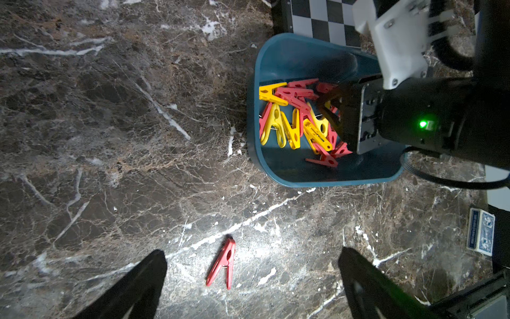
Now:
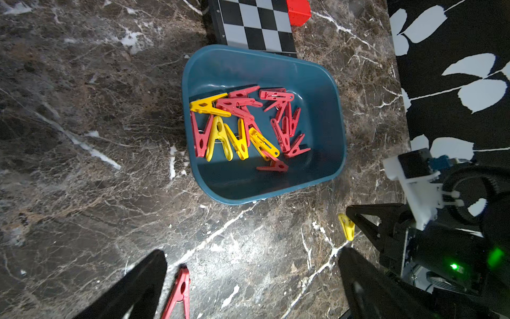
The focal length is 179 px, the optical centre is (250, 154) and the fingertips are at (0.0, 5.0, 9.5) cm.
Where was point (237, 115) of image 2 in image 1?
[293, 105]
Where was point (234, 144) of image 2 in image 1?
[287, 132]
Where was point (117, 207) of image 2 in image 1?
[184, 171]
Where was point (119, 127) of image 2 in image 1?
[192, 104]
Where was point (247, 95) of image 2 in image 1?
[306, 86]
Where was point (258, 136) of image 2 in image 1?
[312, 128]
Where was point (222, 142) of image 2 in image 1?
[277, 129]
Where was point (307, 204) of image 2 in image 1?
[353, 206]
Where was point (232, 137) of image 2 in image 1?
[286, 125]
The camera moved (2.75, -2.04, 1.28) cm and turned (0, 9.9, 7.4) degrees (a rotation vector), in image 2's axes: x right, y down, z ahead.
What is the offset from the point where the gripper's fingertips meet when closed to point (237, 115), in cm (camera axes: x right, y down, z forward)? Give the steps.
In image 1: (293, 105)
Lens distortion: small
With the camera's turn undone = (293, 105) rotated by (0, -9.9, -7.4) degrees = (255, 103)
Shift in x = 255 - 237 = 18 px
Pixels from centre = 255 - 250 = 5 px
Depth = (focal length * move right - pixels from centre * move ahead) / shift = (179 * 2.75 - 5 * 1.28) / 18 = (492.25 - 6.4) / 18 = 485.85 / 18 = 27.0 cm
Right of the camera ~ -2.0 cm
Down from the camera ~ -5.5 cm
From the fingertips = (right, down, depth) - fingertips = (-2.0, -5.5, 27.0) - (0.0, 5.0, 9.5) = (-2.0, -10.5, 17.5) cm
Between the fingers? no
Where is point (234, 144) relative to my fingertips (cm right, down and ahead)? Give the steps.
In image 1: (287, 132)
Lens distortion: small
With the camera's turn undone = (287, 132) rotated by (0, -9.9, -7.4) degrees = (253, 130)
Shift in x = 253 - 234 = 19 px
Pixels from centre = 253 - 250 = 3 px
Depth = (focal length * move right - pixels from centre * move ahead) / shift = (179 * 2.75 - 3 * 1.28) / 19 = (492.25 - 3.84) / 19 = 488.41 / 19 = 25.7 cm
Right of the camera = (x - centre x) * depth / focal length = (234 - 250) * 25.7 / 179 = -2.3 cm
Down from the camera = (y - centre y) * depth / focal length = (144 - 154) * 25.7 / 179 = -1.4 cm
From the fingertips = (right, down, depth) - fingertips = (-2.3, -1.4, 25.7) - (0.0, 5.0, 9.5) = (-2.3, -6.4, 16.2) cm
Between the fingers? no
